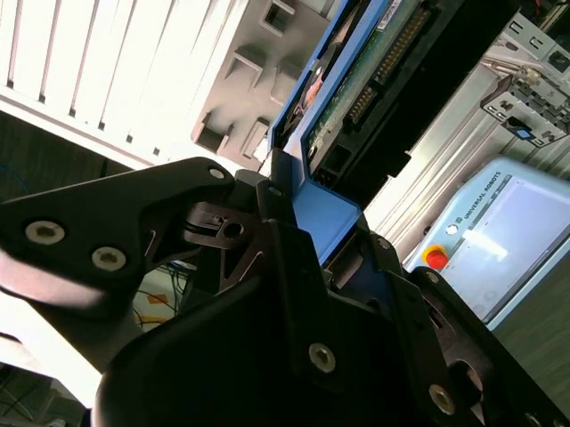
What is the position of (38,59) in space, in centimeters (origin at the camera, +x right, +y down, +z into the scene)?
(-31.1, -19.3, 44.2)

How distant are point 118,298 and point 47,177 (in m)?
1.687

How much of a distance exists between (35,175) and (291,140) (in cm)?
164.7

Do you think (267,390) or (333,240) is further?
(333,240)

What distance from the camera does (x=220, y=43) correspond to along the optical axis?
43.0cm

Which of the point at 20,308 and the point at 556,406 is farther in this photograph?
the point at 556,406

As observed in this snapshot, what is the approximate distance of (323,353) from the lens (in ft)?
0.225

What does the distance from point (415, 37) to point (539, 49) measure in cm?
23.7

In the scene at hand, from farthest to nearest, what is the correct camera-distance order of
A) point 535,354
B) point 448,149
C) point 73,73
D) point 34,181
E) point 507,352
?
point 535,354 → point 34,181 → point 448,149 → point 73,73 → point 507,352

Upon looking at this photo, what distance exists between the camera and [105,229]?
2.85 inches

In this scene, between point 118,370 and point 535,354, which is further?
point 535,354

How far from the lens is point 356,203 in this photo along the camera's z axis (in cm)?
13.3

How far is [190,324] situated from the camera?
67 mm

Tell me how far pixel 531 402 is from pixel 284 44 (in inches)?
16.71

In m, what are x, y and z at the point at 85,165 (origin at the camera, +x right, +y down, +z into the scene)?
(-0.806, -0.188, 1.419)

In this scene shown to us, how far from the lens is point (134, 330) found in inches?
2.76

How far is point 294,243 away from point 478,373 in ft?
0.208

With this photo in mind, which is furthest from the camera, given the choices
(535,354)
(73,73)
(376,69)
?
(535,354)

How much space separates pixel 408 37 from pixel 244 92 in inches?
14.24

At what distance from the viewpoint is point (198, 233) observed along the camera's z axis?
0.107 m

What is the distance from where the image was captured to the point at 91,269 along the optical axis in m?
0.064

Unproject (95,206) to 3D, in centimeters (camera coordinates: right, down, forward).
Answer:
(-4.1, -0.1, 7.7)

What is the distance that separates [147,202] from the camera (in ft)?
0.278
